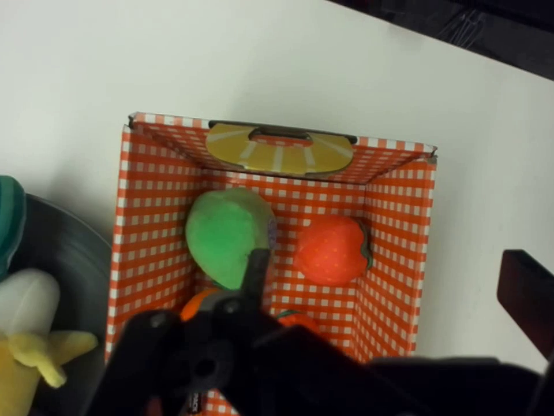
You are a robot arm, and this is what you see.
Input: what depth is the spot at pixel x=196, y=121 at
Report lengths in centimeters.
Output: 24.6 cm
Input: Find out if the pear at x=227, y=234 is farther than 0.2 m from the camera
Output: yep
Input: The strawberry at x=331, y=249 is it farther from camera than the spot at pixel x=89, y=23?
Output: nope
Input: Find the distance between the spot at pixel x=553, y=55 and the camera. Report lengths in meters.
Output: 1.057 m
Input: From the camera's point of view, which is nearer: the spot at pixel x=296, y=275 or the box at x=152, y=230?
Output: the box at x=152, y=230
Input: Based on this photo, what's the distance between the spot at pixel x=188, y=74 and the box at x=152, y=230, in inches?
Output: 5.3 in
